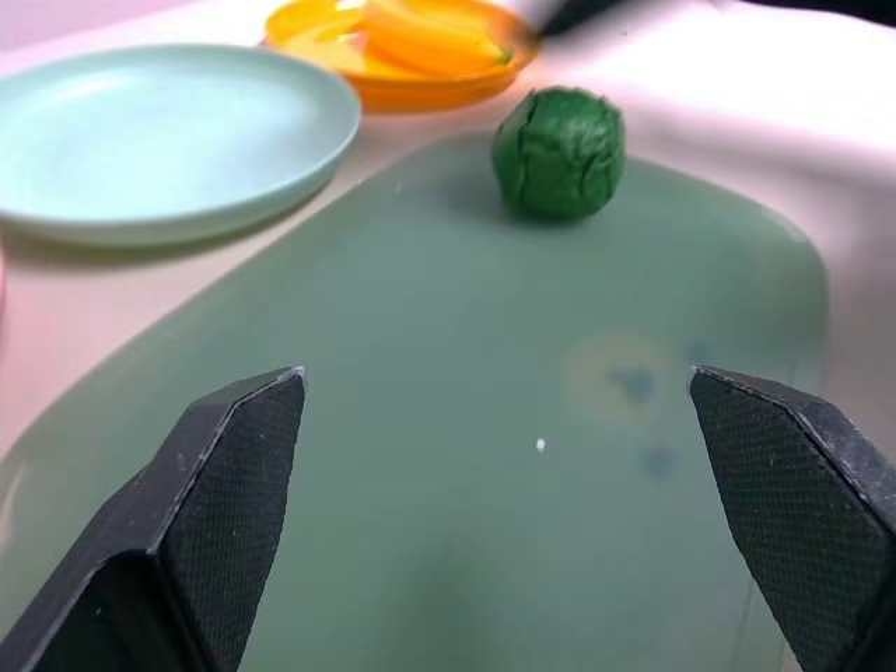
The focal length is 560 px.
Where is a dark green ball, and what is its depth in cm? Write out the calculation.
Position in the image: (557, 147)
Edge pixels: (492, 148), (624, 157)
Size in the image = sqrt((624 - 492)**2 + (157 - 148)**2) = 132 px
Real size ~ 5.8 cm
Depth = focal length * real size / size in the image = 560 * 5.8 / 132 = 24.6 cm
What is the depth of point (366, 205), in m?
0.263
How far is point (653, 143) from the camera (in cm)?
32.7
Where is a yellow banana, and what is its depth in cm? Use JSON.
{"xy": [434, 42], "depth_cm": 39.4}
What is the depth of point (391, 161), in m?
0.296
